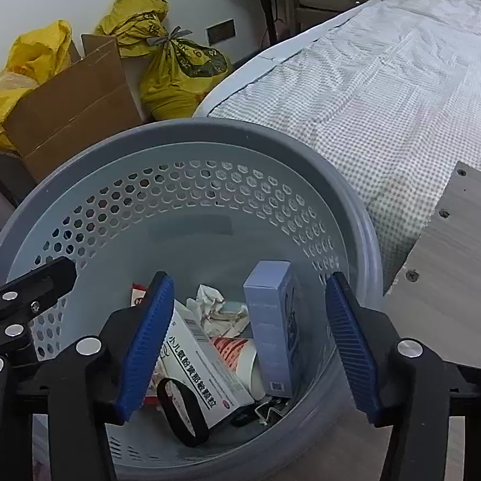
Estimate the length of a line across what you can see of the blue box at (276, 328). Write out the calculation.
Physical size ≈ 4.3 cm
Edge pixels: (252, 331), (298, 326)
Size in the image = √((298 − 252)² + (331 − 326)²) = 46 px
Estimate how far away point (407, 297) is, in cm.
17.5
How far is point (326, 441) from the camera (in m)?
0.131
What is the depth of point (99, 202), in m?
0.287
